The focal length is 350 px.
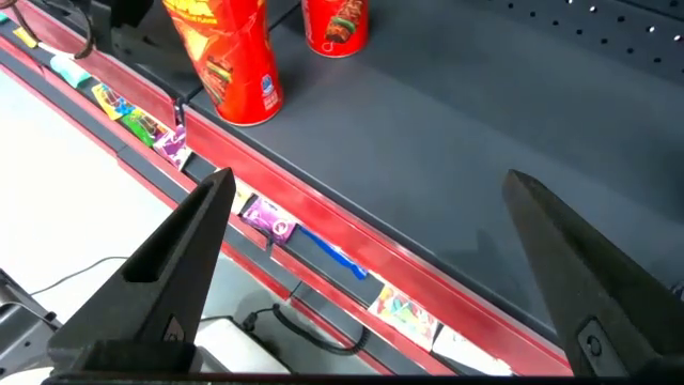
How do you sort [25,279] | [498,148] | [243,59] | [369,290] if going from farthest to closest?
[25,279]
[369,290]
[498,148]
[243,59]

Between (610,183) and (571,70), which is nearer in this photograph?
(610,183)

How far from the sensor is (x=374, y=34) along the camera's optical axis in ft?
1.257

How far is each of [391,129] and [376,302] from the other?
41.8 cm

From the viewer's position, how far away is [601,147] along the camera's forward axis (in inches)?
12.25

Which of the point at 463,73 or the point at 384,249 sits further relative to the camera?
the point at 463,73

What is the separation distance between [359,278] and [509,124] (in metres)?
0.430

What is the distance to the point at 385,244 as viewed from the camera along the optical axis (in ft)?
0.905

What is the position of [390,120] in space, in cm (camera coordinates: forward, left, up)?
(32.8, -4.5, 6.9)

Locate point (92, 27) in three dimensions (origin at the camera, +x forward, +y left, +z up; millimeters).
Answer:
(305, 217, 146)

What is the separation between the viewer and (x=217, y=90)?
28.6 centimetres

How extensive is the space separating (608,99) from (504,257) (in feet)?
0.674

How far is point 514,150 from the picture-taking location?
31.0cm

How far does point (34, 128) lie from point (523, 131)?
1.848 metres

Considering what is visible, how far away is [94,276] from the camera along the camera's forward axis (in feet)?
4.038

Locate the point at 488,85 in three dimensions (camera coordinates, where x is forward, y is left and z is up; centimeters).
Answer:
(34.8, -14.5, 10.8)

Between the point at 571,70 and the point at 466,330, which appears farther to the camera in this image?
the point at 571,70

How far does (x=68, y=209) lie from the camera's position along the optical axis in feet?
4.342

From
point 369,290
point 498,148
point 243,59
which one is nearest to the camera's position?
point 243,59

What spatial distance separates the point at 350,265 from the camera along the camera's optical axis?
2.205 ft

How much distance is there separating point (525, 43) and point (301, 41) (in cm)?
23.9

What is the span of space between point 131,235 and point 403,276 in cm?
128.6

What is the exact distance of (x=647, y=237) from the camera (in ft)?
0.887
